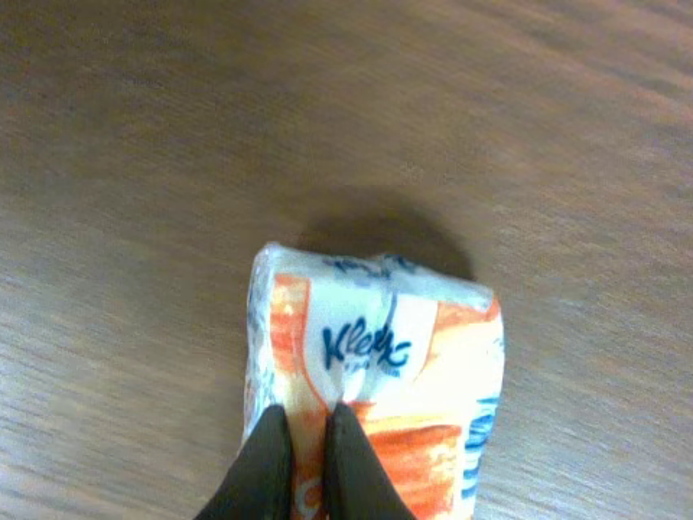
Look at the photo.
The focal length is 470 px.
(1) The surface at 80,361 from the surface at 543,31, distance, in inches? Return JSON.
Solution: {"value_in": 4.9}
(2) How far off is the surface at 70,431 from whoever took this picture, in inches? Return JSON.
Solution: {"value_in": 4.0}
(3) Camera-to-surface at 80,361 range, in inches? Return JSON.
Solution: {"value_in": 4.0}
